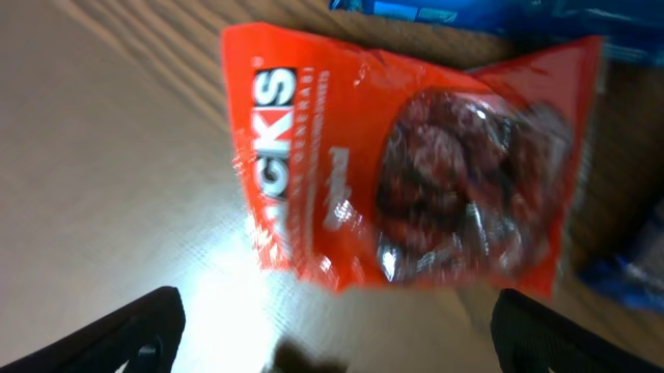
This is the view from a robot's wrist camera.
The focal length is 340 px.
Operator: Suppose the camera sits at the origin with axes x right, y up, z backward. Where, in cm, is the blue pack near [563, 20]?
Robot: (8.9, 6.5, -13.0)
